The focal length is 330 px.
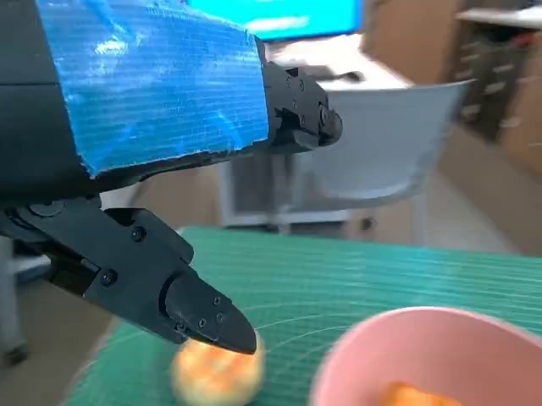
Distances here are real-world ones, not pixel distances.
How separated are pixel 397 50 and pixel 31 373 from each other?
339.5 cm

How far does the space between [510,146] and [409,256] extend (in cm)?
226.1

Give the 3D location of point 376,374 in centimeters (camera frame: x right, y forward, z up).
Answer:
(8.4, 25.9, -13.3)

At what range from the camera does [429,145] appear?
0.927 m

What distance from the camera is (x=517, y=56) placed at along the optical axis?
2.093m

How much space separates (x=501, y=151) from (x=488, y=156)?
0.378 ft

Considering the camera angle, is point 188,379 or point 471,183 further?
point 471,183

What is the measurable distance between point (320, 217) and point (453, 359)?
132.0 cm

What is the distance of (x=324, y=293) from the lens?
0.395 m

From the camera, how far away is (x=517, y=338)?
24.0 cm

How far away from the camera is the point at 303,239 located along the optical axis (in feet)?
1.572

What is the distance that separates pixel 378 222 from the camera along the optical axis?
1.615m

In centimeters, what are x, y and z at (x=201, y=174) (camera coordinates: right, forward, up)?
(-42.3, 207.3, 19.0)

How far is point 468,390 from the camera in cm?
26.1

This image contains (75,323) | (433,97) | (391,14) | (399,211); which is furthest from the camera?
(391,14)

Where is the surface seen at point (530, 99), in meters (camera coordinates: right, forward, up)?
(1.589, 2.004, 0.646)

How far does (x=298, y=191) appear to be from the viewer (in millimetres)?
1076

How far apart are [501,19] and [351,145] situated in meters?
2.124

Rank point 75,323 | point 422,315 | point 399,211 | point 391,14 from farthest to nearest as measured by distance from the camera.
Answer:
point 391,14 > point 399,211 > point 75,323 > point 422,315

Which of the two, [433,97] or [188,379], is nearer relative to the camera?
[188,379]

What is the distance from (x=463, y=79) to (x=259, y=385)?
3.033 m

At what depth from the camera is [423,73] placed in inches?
116.40

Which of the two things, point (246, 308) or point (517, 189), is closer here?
point (246, 308)
